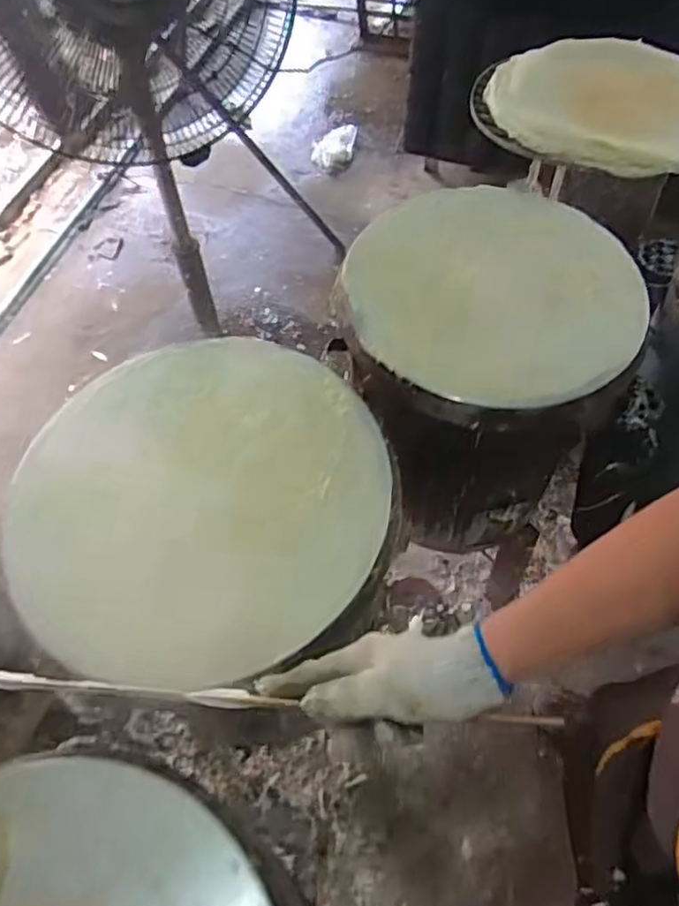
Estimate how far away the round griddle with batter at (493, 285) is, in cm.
85.3
